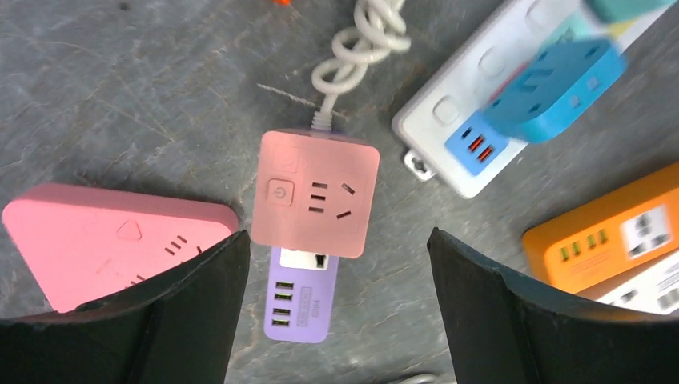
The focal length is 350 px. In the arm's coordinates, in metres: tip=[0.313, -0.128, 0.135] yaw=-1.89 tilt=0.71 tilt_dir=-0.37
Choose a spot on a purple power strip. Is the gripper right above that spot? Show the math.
Purple power strip: at (300, 305)
Going straight down, the gripper lands at: (338, 219)
Gap right in the image ≈ -0.026 m
Gap up in the image ≈ -0.081 m
Image right, in the arm's axes = (cos(yaw), sin(yaw)) = (cos(-1.89), sin(-1.89)) = (-0.314, -0.949)
Image up, in the arm's axes = (-sin(yaw), cos(yaw)) = (0.949, -0.314)
Move = gap right × image right + gap up × image up = -0.026 × (-0.314, -0.949) + (-0.081) × (0.949, -0.314) = (-0.069, 0.050) m
Target = tip + move = (0.313, -0.128) + (-0.069, 0.050) = (0.244, -0.078) m
Distance to move = √((-0.069)² + 0.050²) = 0.085 m
Lined up (within 0.02 m)? 0.085 ≥ 0.02, so no
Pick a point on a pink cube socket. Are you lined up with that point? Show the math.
Pink cube socket: at (315, 192)
Going straight down, the gripper lands at: (338, 219)
Gap right in the image ≈ -0.011 m
Gap up in the image ≈ 0.014 m
Image right, in the arm's axes = (cos(yaw), sin(yaw)) = (cos(-1.89), sin(-1.89)) = (-0.314, -0.949)
Image up, in the arm's axes = (-sin(yaw), cos(yaw)) = (0.949, -0.314)
Move = gap right × image right + gap up × image up = -0.011 × (-0.314, -0.949) + 0.014 × (0.949, -0.314) = (0.017, 0.006) m
Target = tip + move = (0.313, -0.128) + (0.017, 0.006) = (0.330, -0.122) m
Distance to move = √(0.017² + 0.006²) = 0.018 m
Lined up (within 0.02 m)? 0.018 < 0.02, so yes
